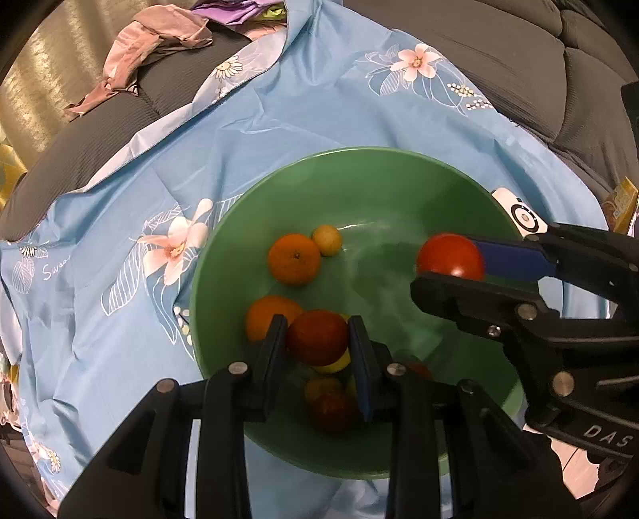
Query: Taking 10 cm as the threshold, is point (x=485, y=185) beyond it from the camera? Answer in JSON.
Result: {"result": true}
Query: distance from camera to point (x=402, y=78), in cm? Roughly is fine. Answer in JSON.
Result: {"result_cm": 38}
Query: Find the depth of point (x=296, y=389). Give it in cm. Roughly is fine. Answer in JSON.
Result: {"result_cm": 15}
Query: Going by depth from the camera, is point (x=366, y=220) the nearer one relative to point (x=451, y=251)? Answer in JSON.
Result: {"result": false}
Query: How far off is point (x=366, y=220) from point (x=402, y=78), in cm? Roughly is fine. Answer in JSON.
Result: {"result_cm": 40}
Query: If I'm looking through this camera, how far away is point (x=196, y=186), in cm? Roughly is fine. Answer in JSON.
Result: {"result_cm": 29}
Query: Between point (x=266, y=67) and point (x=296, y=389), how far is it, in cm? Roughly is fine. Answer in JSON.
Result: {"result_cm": 54}
